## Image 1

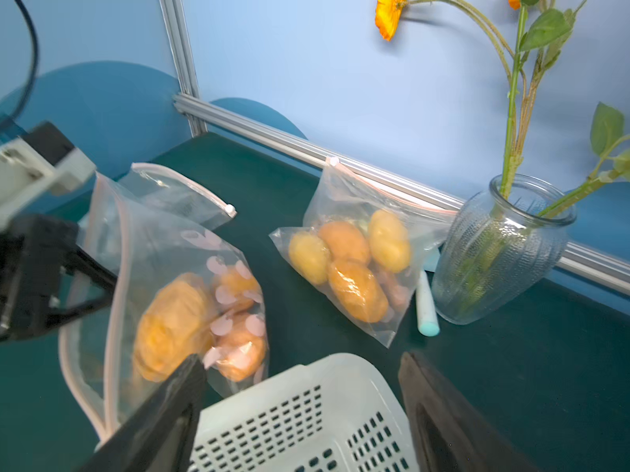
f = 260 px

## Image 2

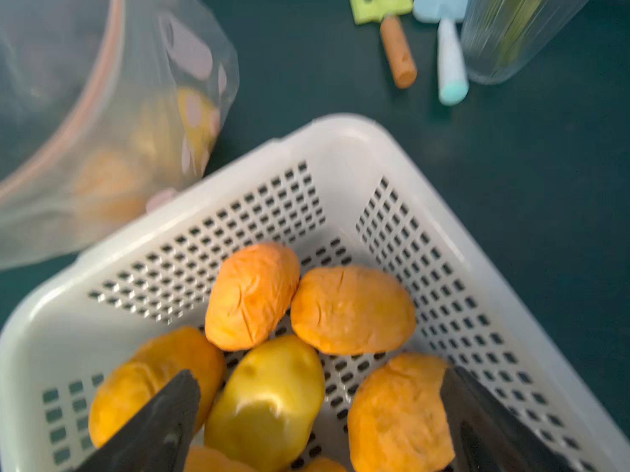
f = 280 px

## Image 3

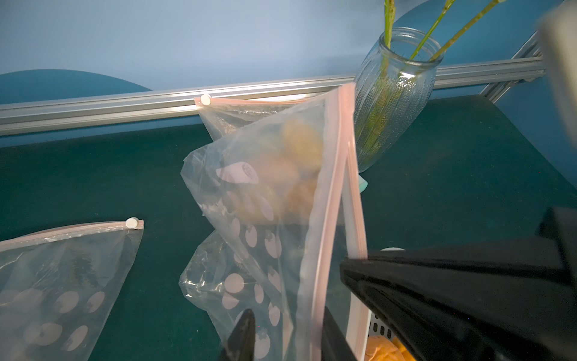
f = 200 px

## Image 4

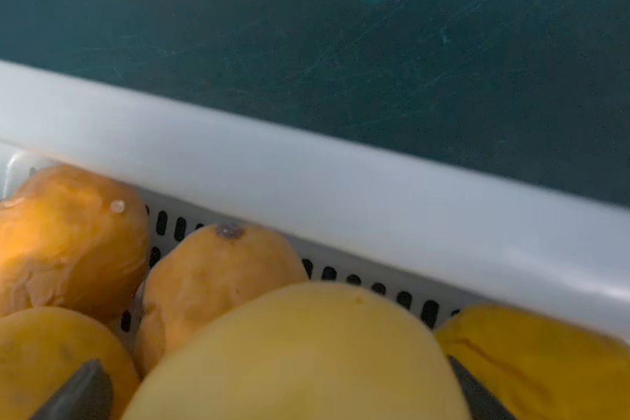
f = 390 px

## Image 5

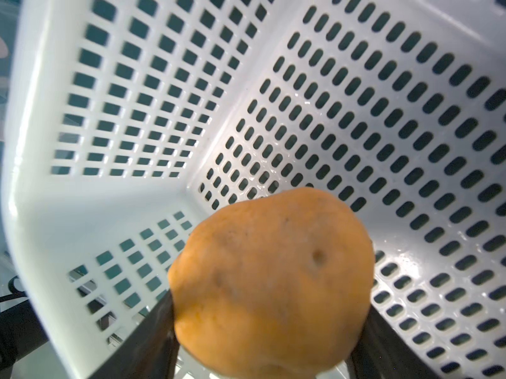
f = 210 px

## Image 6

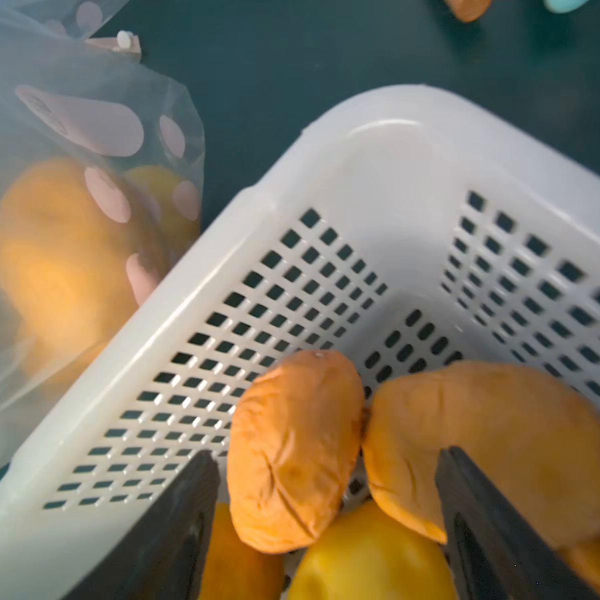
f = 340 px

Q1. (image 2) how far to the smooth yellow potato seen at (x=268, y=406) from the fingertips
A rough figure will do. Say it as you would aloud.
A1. One hundred seventeen millimetres.

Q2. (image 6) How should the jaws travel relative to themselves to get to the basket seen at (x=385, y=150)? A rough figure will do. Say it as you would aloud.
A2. Twenty-one millimetres to the right, seventy-five millimetres up and sixty millimetres forward.

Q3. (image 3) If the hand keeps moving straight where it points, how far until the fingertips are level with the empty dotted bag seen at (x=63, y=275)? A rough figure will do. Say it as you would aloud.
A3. One hundred twenty-five millimetres.

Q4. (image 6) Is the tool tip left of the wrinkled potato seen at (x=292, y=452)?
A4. No.

